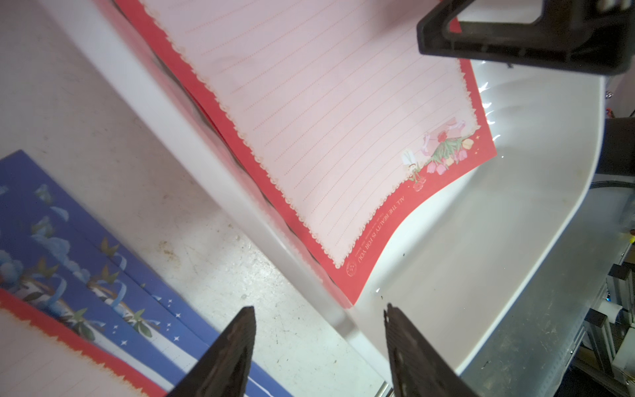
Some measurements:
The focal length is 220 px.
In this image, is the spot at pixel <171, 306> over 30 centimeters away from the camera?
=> no
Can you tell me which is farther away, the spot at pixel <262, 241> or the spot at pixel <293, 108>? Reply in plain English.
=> The spot at pixel <293, 108>.
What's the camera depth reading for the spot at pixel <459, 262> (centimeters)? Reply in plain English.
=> The camera is 19.1 centimeters from the spot at pixel <459, 262>.
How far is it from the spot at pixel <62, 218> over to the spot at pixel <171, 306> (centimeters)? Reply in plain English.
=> Roughly 6.7 centimeters.
